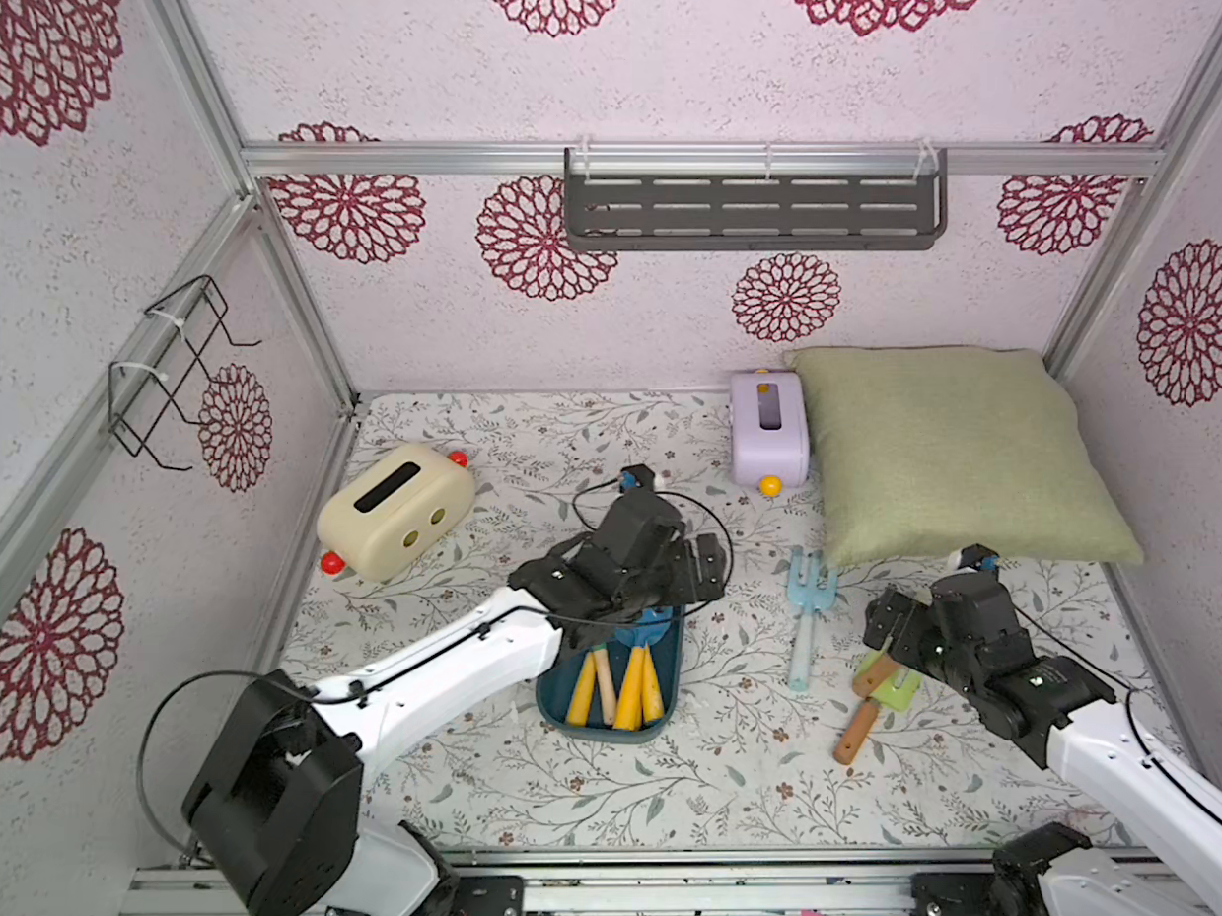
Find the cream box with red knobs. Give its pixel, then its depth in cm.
(392, 514), 96.7 cm
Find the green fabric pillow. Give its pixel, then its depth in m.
(979, 450), 0.990 m
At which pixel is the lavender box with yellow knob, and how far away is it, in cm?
(769, 432), 106.6 cm
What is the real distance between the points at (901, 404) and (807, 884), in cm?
62.7
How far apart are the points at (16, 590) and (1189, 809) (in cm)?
89.5
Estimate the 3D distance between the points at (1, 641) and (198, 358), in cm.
34.5
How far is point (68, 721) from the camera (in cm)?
69.9
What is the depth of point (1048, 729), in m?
0.57
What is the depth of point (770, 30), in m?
0.85
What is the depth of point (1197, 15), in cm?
84.6
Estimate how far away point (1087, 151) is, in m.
0.96
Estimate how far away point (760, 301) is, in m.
1.16
